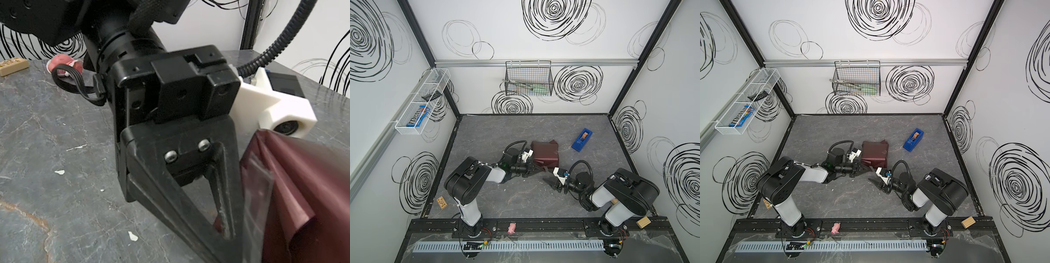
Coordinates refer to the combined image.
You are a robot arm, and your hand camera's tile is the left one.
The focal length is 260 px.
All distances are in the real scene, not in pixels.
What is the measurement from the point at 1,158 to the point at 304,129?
32.0 cm

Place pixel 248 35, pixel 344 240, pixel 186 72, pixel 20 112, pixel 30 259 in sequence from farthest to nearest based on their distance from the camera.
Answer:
1. pixel 248 35
2. pixel 20 112
3. pixel 30 259
4. pixel 186 72
5. pixel 344 240

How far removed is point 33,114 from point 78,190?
6.95 inches

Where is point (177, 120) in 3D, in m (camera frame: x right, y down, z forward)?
(0.002, -0.006, 0.152)

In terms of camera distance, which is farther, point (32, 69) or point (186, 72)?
point (32, 69)

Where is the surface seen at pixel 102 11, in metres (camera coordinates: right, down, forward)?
(-0.055, -0.086, 0.201)

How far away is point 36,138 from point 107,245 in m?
0.186

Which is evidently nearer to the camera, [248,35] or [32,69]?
[32,69]

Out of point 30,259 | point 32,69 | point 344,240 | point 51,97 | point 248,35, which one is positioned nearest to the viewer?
point 344,240

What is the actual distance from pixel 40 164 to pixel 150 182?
0.223 m

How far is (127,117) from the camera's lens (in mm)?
147

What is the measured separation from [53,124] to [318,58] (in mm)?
628

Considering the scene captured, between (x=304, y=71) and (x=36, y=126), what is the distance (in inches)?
25.38

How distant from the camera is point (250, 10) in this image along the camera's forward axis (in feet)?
2.628

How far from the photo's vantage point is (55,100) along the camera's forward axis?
433mm

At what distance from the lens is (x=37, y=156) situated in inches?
12.39

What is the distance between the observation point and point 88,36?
210 mm

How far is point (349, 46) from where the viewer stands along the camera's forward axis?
58.3 centimetres

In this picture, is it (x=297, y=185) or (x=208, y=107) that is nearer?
(x=297, y=185)

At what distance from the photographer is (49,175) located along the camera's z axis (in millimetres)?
291

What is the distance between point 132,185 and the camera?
0.155 metres

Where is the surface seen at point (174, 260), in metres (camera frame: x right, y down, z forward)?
(0.000, 0.102, 0.223)

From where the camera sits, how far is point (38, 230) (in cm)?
23.6
